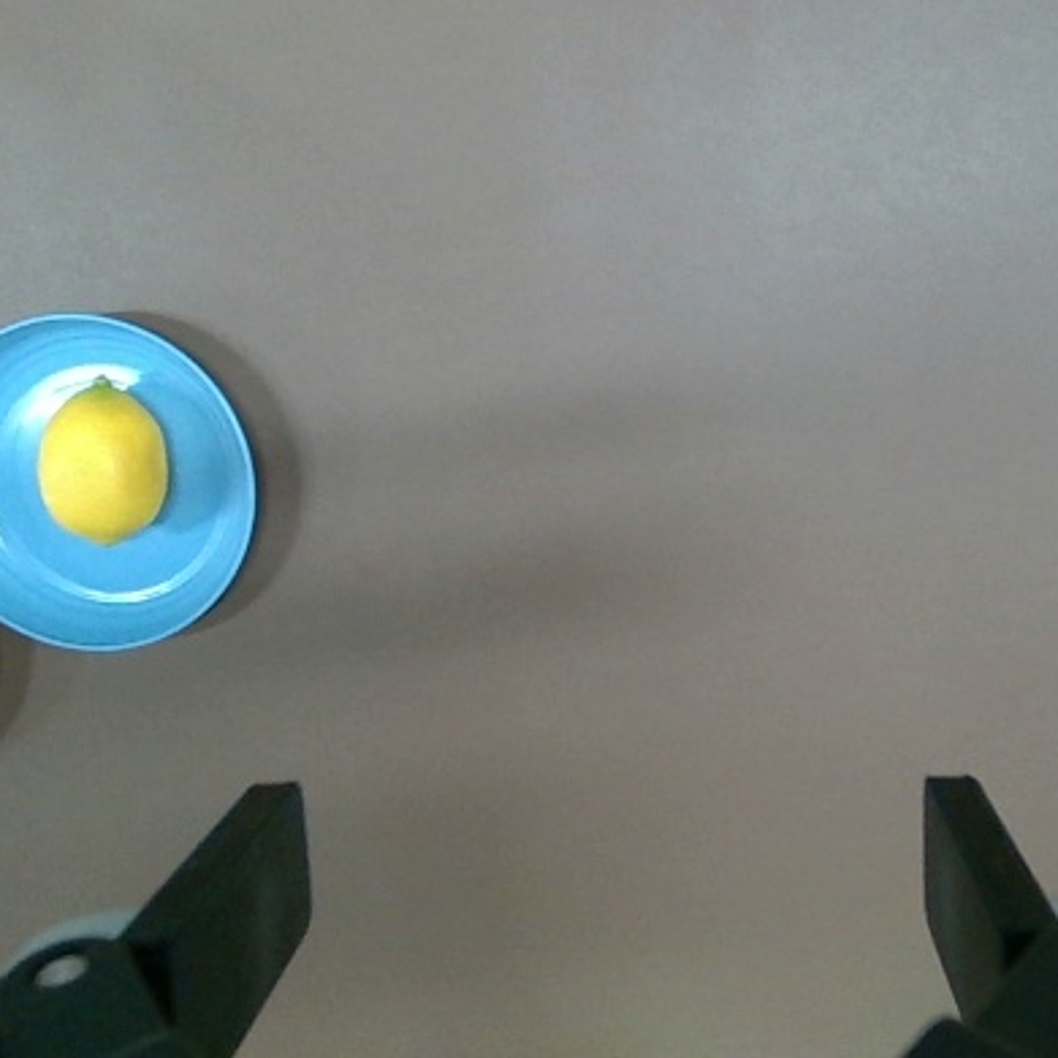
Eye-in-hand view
How far off is the lemon at (101, 462) from the blue plate at (196, 549)? Measure in cm. No need to be exact. Spell it out.
eight centimetres

How wide does the hand have to open to take the lemon at (101, 462)? Measure in cm. No need to be exact. Spell it out.
eight centimetres

What's the z-distance of the lemon at (101, 462) from the camera? Measure in cm. No need to be exact. Spell it out.
fifty-six centimetres

